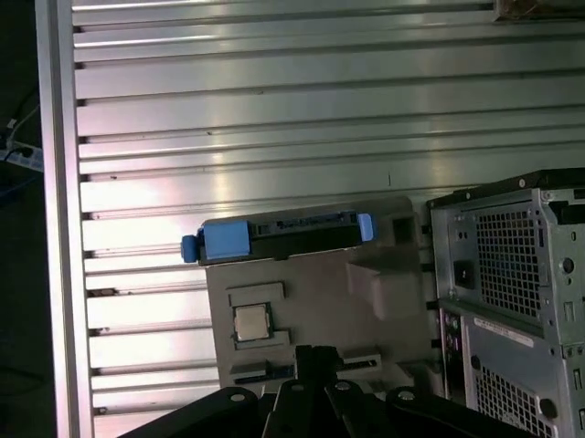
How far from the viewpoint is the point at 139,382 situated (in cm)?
36.7

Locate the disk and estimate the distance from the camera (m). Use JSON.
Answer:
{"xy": [293, 233], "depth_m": 0.220}

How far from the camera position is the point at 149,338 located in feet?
1.211

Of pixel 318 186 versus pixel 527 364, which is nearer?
pixel 527 364

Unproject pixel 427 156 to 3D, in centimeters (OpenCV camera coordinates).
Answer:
(14.5, -7.2, 38.3)

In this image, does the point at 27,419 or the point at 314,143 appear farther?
the point at 27,419

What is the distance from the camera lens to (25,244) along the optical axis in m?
1.176

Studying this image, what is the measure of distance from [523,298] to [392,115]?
22.0 cm

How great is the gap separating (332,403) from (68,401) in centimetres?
37.4

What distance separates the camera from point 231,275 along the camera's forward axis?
0.363 m

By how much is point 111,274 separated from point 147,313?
0.055 meters

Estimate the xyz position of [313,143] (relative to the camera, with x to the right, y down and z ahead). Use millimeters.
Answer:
(23, -85, 381)

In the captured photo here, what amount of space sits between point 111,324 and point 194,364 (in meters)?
0.095

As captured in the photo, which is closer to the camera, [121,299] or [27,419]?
[121,299]

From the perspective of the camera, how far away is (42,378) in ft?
3.825

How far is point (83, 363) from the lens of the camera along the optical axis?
365 mm

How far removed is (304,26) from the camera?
38.6cm

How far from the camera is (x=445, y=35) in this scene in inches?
15.33
